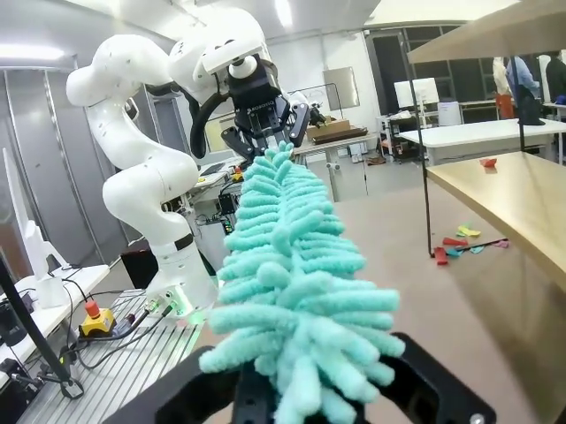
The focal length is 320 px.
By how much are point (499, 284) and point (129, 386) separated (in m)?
0.715

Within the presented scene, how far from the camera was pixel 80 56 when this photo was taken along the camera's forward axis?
2.973m

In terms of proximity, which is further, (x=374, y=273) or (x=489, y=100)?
(x=489, y=100)

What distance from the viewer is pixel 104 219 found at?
3.956 metres

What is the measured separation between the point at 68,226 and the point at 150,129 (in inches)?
90.48

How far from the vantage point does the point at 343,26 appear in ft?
16.164

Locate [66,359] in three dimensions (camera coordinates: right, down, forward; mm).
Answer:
(-544, 352, 614)

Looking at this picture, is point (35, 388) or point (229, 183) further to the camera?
point (229, 183)

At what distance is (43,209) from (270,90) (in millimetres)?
3695

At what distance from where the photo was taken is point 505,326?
0.315 m

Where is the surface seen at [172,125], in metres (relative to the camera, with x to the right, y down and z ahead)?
(-2.066, -1.768, 5.554)

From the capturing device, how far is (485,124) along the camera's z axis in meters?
1.745

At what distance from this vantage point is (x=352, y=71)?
539.5cm

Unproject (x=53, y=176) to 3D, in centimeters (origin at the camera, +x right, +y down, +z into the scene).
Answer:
(-274.3, -52.4, 308.5)

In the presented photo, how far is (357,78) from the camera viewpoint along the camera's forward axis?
17.984 ft

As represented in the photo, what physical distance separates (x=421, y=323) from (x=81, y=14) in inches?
130.27

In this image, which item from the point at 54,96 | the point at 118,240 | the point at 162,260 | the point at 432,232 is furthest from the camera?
the point at 118,240

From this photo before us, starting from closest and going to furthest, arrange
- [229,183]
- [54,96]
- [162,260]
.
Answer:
[162,260] → [229,183] → [54,96]

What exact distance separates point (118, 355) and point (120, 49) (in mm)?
708

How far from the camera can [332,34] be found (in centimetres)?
515.7

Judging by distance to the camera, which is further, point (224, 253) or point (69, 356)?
point (224, 253)

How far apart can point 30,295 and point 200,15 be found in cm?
365.1

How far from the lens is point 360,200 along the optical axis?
88.4cm
